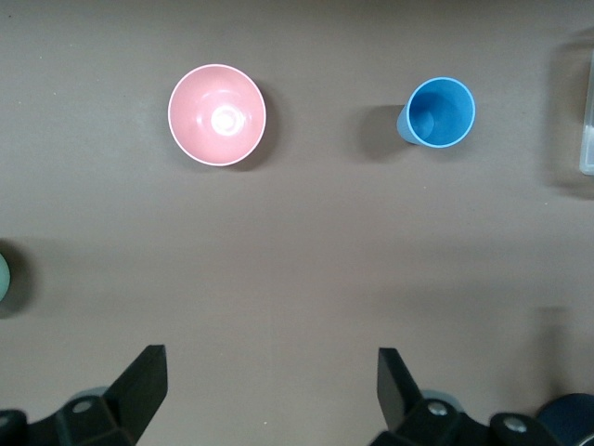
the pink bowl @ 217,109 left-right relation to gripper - left
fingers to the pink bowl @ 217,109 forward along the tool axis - 39.4 cm
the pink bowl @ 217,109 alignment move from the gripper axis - left 10.7 cm, then up 18.7 cm
